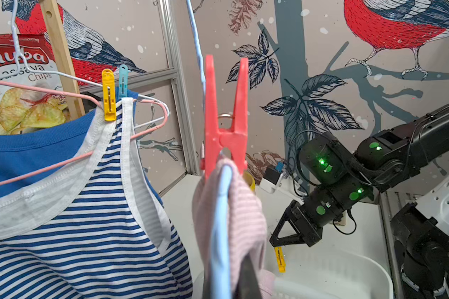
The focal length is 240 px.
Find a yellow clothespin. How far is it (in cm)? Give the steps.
Position in the image: (107, 74)
Endpoints: (108, 68), (109, 121)
Size in pixels = sqrt((109 - 108)**2 + (121 - 68)**2) = 53 px
Physical size ~ 6.0 cm
Distance from the camera = focal length * physical size / size in pixels = 240 * 6.0 / 53 = 27.2 cm
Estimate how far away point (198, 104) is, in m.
0.987
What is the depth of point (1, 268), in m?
0.279
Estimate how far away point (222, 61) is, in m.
0.879
